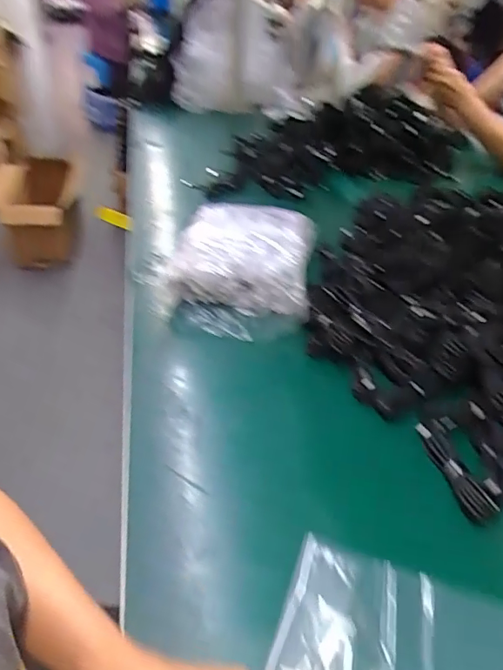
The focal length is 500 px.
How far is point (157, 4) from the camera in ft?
3.946

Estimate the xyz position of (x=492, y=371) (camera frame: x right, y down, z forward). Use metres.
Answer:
(0.271, 0.041, 0.555)

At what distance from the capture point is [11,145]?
1.499 m

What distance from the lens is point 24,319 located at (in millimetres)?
1924

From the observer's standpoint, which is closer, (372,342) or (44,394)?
(372,342)

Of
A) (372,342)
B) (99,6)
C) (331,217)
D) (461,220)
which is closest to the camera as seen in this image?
(372,342)

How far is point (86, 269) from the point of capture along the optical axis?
178.9 cm

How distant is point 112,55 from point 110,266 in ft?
2.161

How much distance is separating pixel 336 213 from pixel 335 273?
216mm

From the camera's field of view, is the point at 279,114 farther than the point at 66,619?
Yes

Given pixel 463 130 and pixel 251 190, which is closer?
pixel 251 190

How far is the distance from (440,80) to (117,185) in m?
1.076

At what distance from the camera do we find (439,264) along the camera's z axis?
0.708 meters

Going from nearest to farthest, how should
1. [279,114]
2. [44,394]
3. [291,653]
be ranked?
[291,653], [279,114], [44,394]

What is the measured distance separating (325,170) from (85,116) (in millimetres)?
1205

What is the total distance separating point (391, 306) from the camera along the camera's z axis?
66.6cm

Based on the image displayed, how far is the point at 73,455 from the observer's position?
2063 millimetres

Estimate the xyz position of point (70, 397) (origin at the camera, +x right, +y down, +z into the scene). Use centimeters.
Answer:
(-73.9, 25.5, 202.7)

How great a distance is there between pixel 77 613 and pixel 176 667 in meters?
0.069

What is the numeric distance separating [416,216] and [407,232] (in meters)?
0.044

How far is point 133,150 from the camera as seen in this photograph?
1038 millimetres

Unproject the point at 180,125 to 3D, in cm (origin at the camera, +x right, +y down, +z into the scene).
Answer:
(-14.8, -43.8, 103.6)

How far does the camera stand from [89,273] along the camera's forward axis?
5.894ft
